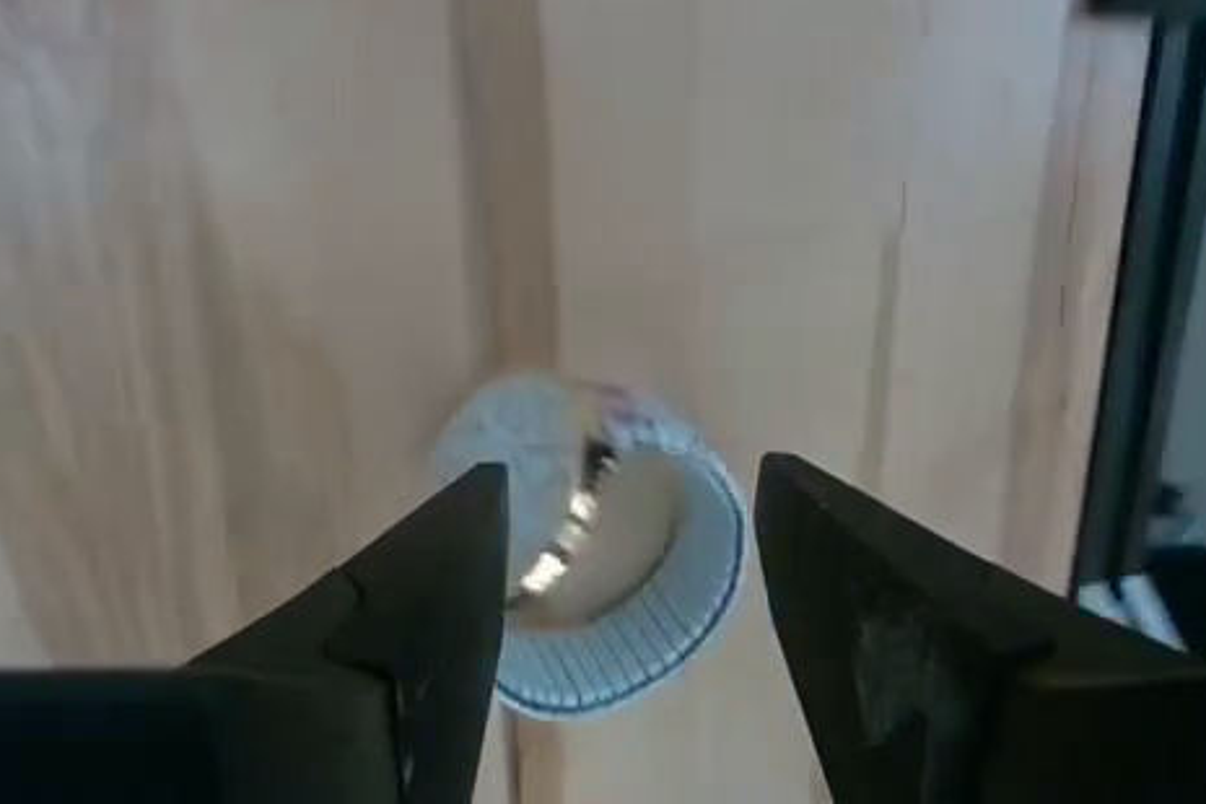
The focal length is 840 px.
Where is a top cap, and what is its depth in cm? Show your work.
Pixel: (587, 675)
Opposite edges: (558, 377), (646, 689)
Span in the image = √((646 − 558)² + (689 − 377)²) = 324 px
True span ≈ 6.3 cm
Depth = focal length × true span ÷ span in the image = 840 × 6.3 ÷ 324 = 16.3 cm
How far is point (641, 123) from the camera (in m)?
0.156
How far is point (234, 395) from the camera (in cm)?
15.2
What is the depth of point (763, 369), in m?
0.178
